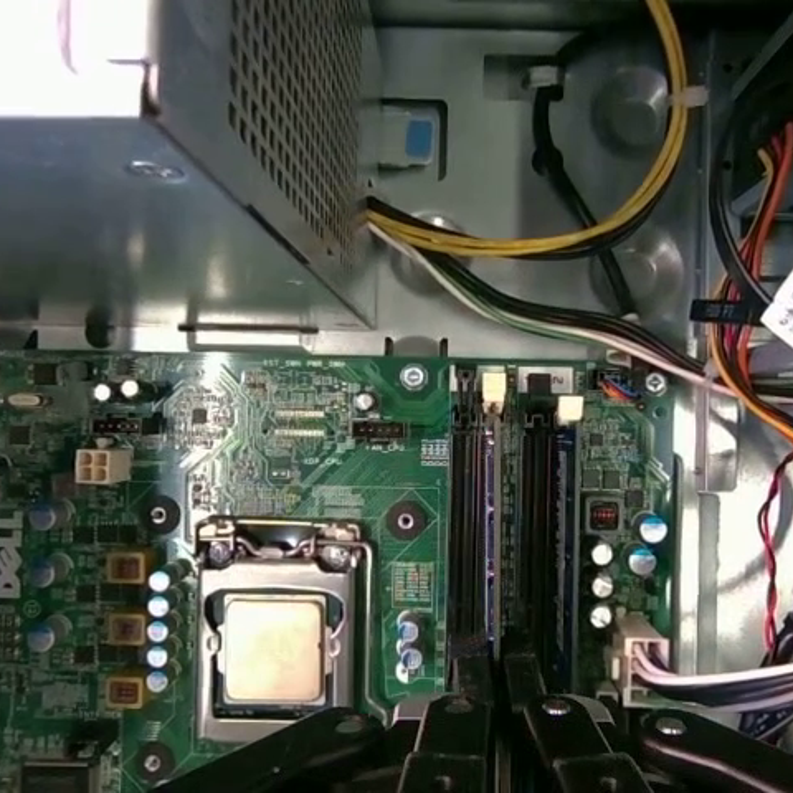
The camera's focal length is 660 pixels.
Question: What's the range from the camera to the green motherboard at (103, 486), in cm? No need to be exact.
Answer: 20 centimeters

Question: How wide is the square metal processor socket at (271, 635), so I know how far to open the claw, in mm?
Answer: 30 millimeters

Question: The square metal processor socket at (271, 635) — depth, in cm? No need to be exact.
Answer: 19 centimeters

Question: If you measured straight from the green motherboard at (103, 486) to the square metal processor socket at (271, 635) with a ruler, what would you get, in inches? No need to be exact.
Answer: 3 inches

